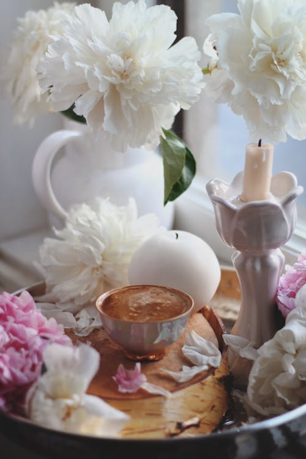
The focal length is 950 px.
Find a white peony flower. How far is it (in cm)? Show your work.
Location: (93, 251)
Endpoints: (40, 300), (136, 210)
Size in the image = √((136 − 40)² + (300 − 210)²) = 132 px
Real size ≈ 12.4 cm
Distance from the camera = focal length × real size ÷ size in the image = 950 × 12.4 ÷ 132 = 89.2 cm
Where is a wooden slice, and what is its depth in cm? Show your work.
Location: (183, 399)
Endpoints: (95, 377), (227, 390)
Size in the image = √((227 − 95)² + (390 − 377)²) = 133 px
Real size ≈ 10.4 cm
Distance from the camera = focal length × real size ÷ size in the image = 950 × 10.4 ÷ 133 = 74.3 cm
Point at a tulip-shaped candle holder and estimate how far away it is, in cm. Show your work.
Location: (256, 251)
Endpoints: (245, 169), (245, 385)
Size in the image = 385 − 169 = 216 px
Real size ≈ 18.1 cm
Distance from the camera = focal length × real size ÷ size in the image = 950 × 18.1 ÷ 216 = 79.6 cm
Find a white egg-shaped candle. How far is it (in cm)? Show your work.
Location: (177, 265)
Endpoints: (134, 253), (220, 278)
Size in the image = √((220 − 134)² + (278 − 253)²) = 90 px
Real size ≈ 8.0 cm
Distance from the camera = focal length × real size ÷ size in the image = 950 × 8.0 ÷ 90 = 84.4 cm
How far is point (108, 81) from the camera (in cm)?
77.7
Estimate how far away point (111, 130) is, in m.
0.78
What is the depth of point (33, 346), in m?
0.73
